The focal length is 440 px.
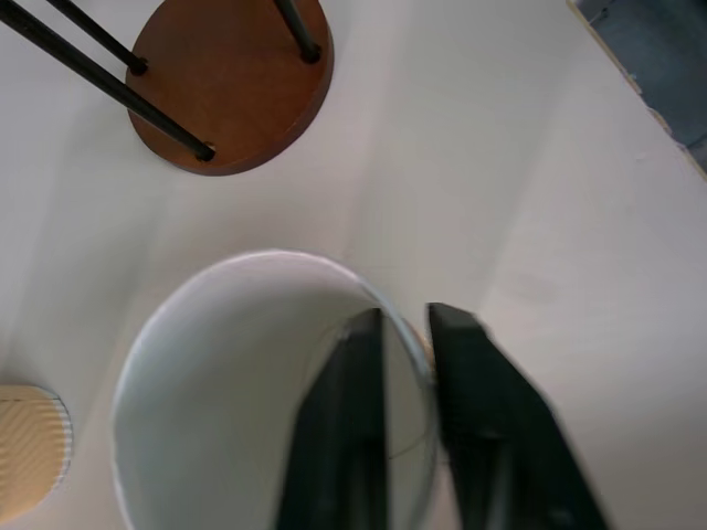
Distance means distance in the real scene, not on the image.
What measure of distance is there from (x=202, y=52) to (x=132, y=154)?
0.200 ft

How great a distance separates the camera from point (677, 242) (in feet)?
0.527

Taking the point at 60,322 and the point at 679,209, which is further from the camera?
the point at 60,322

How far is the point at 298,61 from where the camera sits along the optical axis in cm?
19.7

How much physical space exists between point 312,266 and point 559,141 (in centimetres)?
13.2

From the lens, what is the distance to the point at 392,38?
19.5 centimetres

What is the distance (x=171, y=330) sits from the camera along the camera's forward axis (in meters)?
0.097

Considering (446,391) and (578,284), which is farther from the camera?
(578,284)

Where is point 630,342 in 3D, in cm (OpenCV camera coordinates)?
(10.3, 2.8, 16.0)

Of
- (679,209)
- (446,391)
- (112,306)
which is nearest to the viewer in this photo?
(446,391)

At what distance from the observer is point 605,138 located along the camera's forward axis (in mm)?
171

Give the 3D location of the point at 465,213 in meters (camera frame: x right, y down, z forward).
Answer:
(0.046, -0.022, 0.180)

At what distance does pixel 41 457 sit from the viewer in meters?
0.185

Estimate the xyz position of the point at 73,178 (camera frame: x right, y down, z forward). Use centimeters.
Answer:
(-14.4, -4.6, 22.1)

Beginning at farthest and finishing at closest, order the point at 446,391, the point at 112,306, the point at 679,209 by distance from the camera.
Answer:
the point at 112,306 → the point at 679,209 → the point at 446,391

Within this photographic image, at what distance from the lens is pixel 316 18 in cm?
19.7

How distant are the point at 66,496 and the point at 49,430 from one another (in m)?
0.037

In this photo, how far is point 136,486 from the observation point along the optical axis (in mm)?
87

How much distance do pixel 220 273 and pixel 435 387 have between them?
0.168 ft

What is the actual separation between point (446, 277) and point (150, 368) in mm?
118

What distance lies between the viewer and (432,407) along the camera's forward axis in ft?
0.253
